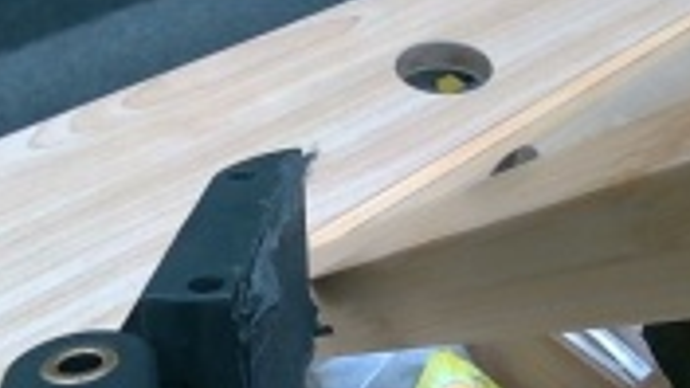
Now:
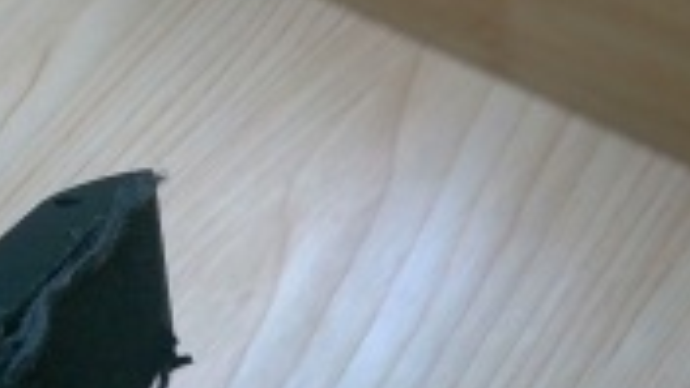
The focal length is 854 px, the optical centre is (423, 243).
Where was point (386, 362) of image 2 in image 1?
out of view
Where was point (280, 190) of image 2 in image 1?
out of view
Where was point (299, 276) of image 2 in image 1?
out of view
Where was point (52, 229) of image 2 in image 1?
on the gripper
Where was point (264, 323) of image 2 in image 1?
out of view
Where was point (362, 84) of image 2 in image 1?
out of view
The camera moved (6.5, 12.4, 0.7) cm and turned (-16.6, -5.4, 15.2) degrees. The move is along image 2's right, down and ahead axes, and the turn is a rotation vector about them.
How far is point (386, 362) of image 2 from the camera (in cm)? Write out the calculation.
Same point in image 1: out of view, so can't triangulate
Depth ≈ 17.6 cm
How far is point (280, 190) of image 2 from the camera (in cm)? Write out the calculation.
Same point in image 1: out of view, so can't triangulate
Depth ≈ 20.2 cm
